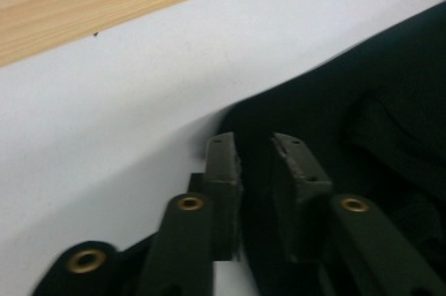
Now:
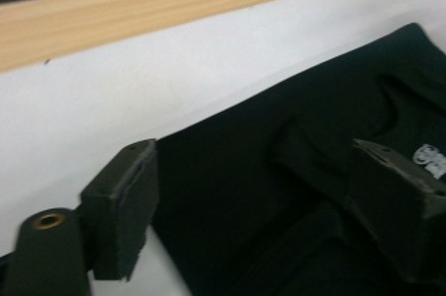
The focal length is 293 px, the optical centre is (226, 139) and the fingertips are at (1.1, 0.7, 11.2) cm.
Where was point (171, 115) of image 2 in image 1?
[229, 87]
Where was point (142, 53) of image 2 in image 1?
[194, 18]
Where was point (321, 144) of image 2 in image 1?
[407, 122]
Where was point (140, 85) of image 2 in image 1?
[194, 54]
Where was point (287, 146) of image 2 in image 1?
[366, 124]
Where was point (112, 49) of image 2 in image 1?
[162, 15]
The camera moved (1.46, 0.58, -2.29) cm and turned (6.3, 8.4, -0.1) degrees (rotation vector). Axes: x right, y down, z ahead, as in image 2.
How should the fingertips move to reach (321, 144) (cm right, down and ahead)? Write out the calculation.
Match in image 1: (407, 122)
Lens distortion: small
Without the rotation = (407, 122) rotated by (-6.3, -8.4, 0.1) degrees = (352, 155)
Disparity in x = 352 - 321 = 31 px
Pixels from centre = 352 - 226 = 126 px
Depth = (focal length * move right - pixels from centre * move ahead) / disparity = (293 * 1.46 - 126 * (-2.29)) / 31 = (427.78 - (-288.54)) / 31 = 716.32 / 31 = 23.1 cm
Right of the camera = (x - centre x) * depth / focal length = (321 - 226) * 23.1 / 293 = 7.5 cm
Down from the camera = (y - centre y) * depth / focal length = (144 - 139) * 23.1 / 293 = 0.4 cm
From the fingertips = (right, down, depth) - fingertips = (7.5, 0.4, 23.1) - (1.1, 0.7, 11.2) = (6.4, -0.3, 11.9) cm
Between the fingers? no
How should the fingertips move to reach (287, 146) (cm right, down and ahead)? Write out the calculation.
Match in image 1: (366, 124)
Lens distortion: small
Without the rotation = (366, 124) rotated by (-6.3, -8.4, 0.1) degrees = (316, 156)
Disparity in x = 316 - 287 = 29 px
Pixels from centre = 316 - 226 = 90 px
Depth = (focal length * move right - pixels from centre * move ahead) / disparity = (293 * 1.46 - 90 * (-2.29)) / 29 = (427.78 - (-206.1)) / 29 = 633.88 / 29 = 21.9 cm
Right of the camera = (x - centre x) * depth / focal length = (287 - 226) * 21.9 / 293 = 4.6 cm
Down from the camera = (y - centre y) * depth / focal length = (146 - 139) * 21.9 / 293 = 0.5 cm
From the fingertips = (right, down, depth) - fingertips = (4.6, 0.5, 21.9) - (1.1, 0.7, 11.2) = (3.5, -0.2, 10.7) cm
Between the fingers? no
